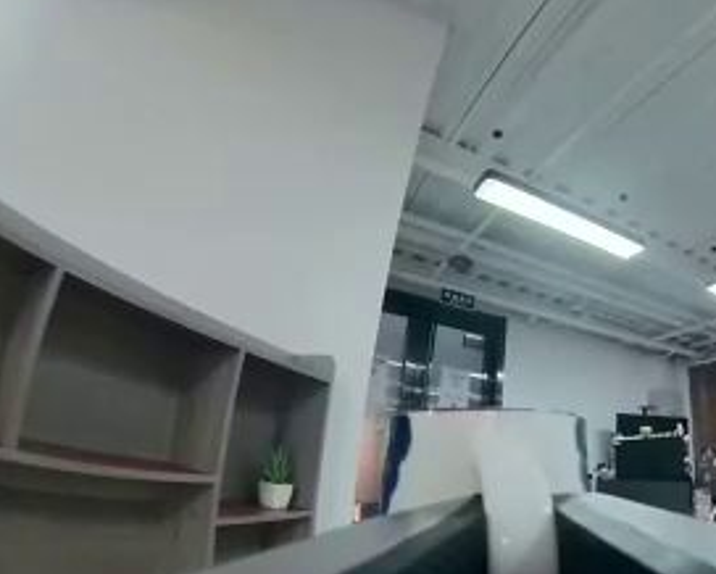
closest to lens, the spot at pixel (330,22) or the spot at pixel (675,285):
The spot at pixel (330,22).
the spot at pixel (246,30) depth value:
1.34 meters.
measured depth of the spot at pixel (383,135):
1.31 meters.
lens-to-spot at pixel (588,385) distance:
4.02 meters.
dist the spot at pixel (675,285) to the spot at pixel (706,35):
2.75 meters.
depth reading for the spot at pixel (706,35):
1.12 meters.
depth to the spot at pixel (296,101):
1.29 meters.
